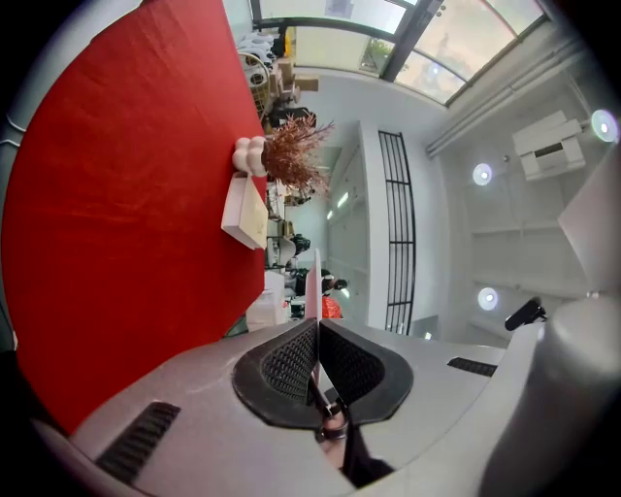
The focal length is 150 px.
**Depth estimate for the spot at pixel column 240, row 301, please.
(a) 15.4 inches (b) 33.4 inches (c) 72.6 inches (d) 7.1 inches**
a

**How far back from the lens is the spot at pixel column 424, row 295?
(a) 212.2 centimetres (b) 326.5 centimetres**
b

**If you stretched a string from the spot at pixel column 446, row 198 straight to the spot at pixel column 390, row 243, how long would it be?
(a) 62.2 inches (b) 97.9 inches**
b

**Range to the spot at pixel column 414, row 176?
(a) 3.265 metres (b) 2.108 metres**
a

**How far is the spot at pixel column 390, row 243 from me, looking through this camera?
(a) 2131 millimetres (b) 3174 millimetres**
b

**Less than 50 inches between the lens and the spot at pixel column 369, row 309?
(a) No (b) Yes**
a

